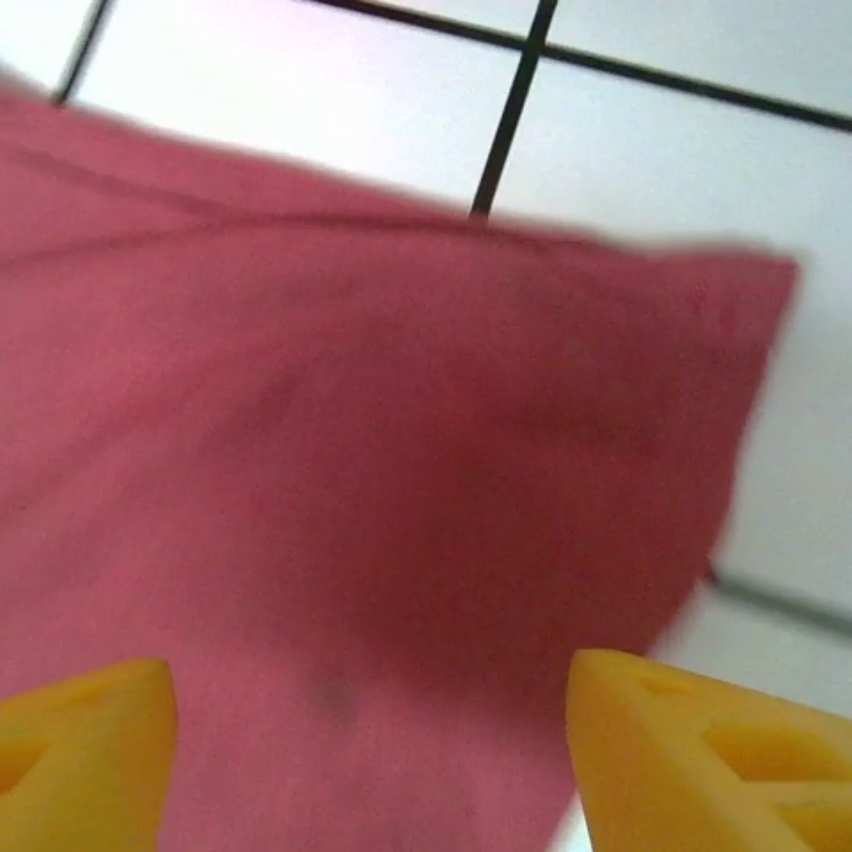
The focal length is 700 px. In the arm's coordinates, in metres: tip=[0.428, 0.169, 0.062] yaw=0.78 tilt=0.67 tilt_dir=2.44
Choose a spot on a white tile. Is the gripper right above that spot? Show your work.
White tile: pixel (362, 96)
Spot straight below the gripper: (384, 657)
Error right in the image ~ -0.001 m
Error up in the image ~ 0.119 m
Image right, in the arm's axes = (cos(yaw), sin(yaw)) = (cos(0.78), sin(0.78)) = (0.711, 0.703)
Image up, in the arm's axes = (-sin(yaw), cos(yaw)) = (-0.703, 0.711)
Move = error right * image right + error up * image up = -0.001 * (0.711, 0.703) + 0.119 * (-0.703, 0.711) = (-0.084, 0.084) m
New position = tip + move = (0.428, 0.169) + (-0.084, 0.084) = (0.344, 0.253) m
Distance to move = sqrt((-0.084)**2 + 0.084**2) = 0.119 m
Lined up (within 0.02 m)? 0.119 >= 0.02, so no
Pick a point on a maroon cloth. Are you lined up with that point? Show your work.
Maroon cloth: pixel (331, 444)
Spot straight below the gripper: (384, 657)
Error right in the image ~ -0.009 m
Error up in the image ~ 0.042 m
Image right, in the arm's axes = (cos(yaw), sin(yaw)) = (cos(0.78), sin(0.78)) = (0.711, 0.703)
Image up, in the arm's axes = (-sin(yaw), cos(yaw)) = (-0.703, 0.711)
Move = error right * image right + error up * image up = -0.009 * (0.711, 0.703) + 0.042 * (-0.703, 0.711) = (-0.036, 0.024) m
New position = tip + move = (0.428, 0.169) + (-0.036, 0.024) = (0.392, 0.193) m
Distance to move = sqrt((-0.036)**2 + 0.024**2) = 0.043 m
Lined up (within 0.02 m)? 0.043 >= 0.02, so no
